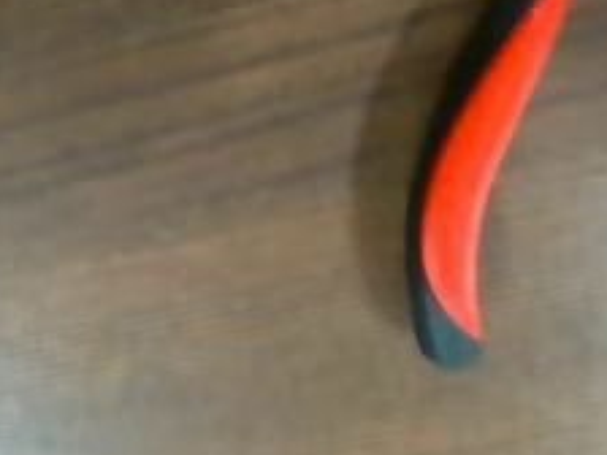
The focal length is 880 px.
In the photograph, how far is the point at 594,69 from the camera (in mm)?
150

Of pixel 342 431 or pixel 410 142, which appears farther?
pixel 342 431

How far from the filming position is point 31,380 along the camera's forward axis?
168mm

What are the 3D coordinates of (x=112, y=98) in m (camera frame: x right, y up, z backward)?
(-0.033, 0.022, -0.149)

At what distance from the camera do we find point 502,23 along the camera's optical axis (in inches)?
5.47

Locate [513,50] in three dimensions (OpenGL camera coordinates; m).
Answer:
(0.033, 0.028, -0.139)

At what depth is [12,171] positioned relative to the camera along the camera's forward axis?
0.503ft

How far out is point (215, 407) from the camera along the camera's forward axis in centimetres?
17.2

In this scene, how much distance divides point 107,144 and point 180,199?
1.6 centimetres

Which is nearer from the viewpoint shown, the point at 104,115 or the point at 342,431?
the point at 104,115

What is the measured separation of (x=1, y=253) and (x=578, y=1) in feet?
0.362

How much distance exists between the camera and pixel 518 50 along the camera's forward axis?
0.456ft

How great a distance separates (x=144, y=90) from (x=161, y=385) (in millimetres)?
57

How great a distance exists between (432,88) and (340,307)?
4.4cm

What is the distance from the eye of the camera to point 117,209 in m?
0.157

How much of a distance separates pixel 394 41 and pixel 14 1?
0.210 feet

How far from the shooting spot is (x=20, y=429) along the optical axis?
17.2 cm

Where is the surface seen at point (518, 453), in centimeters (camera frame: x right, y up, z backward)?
(4.2, -4.4, -17.8)

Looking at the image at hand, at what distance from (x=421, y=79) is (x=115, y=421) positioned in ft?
0.285

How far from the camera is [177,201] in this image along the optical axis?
0.157 m
